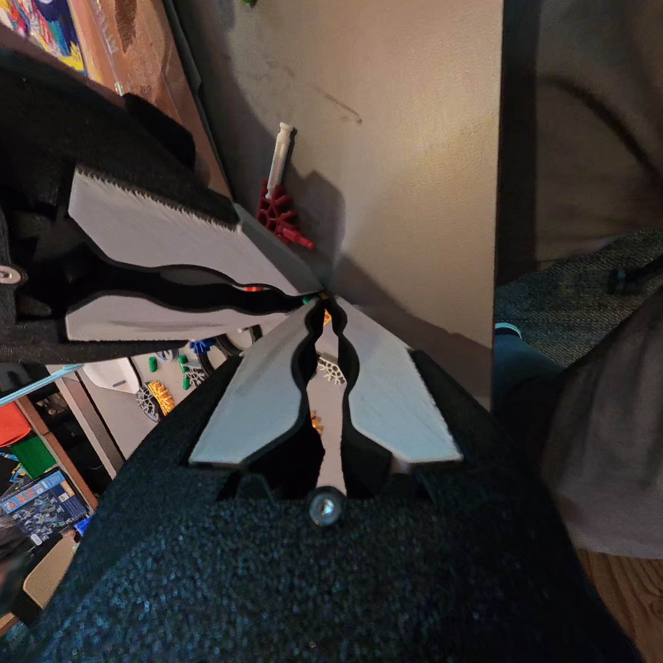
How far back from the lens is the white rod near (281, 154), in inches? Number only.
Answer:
5.1
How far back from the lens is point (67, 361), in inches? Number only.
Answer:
4.1
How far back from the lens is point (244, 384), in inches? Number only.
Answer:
3.3
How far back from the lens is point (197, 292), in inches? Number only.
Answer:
4.7
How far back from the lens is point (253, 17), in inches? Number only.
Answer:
4.6
